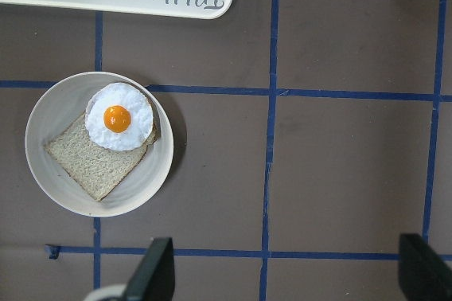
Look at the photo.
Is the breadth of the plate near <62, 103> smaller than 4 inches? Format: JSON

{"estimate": false}

